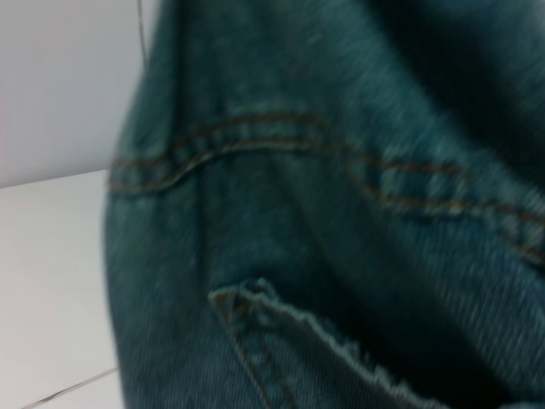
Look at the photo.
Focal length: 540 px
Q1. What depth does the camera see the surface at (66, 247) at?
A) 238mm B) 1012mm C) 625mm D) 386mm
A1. C) 625mm

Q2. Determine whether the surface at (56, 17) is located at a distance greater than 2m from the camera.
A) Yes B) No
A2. B) No

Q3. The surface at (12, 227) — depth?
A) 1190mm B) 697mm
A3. B) 697mm

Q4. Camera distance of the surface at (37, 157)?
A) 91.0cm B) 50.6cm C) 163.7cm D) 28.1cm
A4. A) 91.0cm

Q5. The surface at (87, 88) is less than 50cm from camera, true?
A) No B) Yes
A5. A) No

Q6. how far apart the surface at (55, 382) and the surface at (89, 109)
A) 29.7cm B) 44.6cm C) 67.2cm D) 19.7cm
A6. C) 67.2cm

